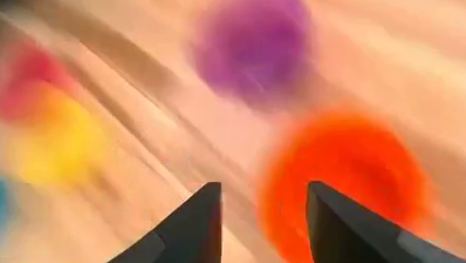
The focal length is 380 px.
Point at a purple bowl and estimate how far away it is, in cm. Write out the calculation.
Pixel: (254, 38)
Opposite edges: (217, 89), (303, 3)
Size in pixels = sqrt((303 - 217)**2 + (89 - 3)**2) = 122 px
Physical size ~ 12.5 cm
Depth = focal length * physical size / size in pixels = 380 * 12.5 / 122 = 38.9 cm
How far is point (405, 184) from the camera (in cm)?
29.1
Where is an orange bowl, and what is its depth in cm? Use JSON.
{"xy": [349, 184], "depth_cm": 31.2}
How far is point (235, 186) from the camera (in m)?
0.36
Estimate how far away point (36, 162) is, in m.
0.49
